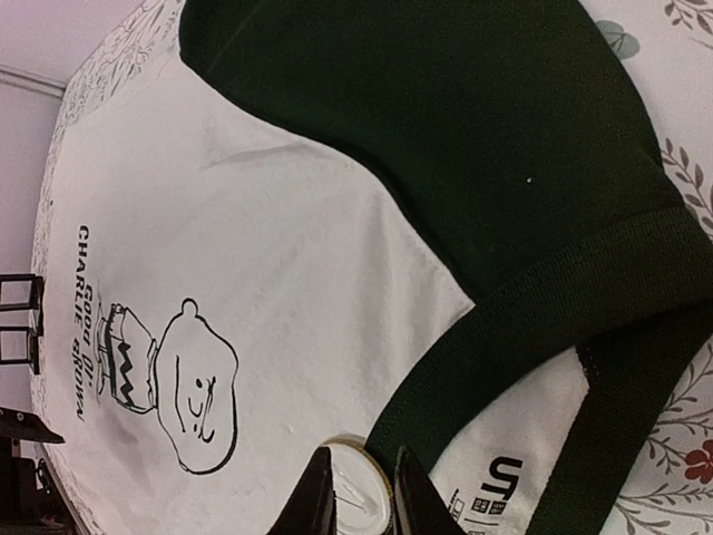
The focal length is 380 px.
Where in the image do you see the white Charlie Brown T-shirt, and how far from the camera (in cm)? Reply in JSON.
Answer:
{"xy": [256, 256], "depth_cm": 16.5}

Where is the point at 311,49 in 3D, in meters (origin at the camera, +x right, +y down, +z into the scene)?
(-0.022, -0.100, 0.156)

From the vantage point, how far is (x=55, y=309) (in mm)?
388

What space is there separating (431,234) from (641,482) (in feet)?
0.347

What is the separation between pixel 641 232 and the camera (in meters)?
0.082

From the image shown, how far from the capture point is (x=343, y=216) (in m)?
0.141

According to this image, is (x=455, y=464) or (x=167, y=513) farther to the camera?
(x=167, y=513)

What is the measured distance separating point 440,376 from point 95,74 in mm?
578

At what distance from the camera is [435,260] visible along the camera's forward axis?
0.120 m

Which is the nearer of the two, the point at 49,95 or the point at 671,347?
the point at 671,347

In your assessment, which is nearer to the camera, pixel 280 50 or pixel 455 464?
pixel 455 464

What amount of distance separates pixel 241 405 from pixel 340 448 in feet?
0.193

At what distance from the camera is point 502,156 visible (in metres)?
0.108

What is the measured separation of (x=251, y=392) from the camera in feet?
0.532

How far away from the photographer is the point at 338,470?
0.438 feet

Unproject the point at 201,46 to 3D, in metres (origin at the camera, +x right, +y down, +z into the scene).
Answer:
(-0.102, -0.143, 0.205)

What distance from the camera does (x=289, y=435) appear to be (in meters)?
0.149

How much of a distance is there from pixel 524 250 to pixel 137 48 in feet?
1.347

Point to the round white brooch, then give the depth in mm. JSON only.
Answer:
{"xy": [354, 490], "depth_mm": 129}
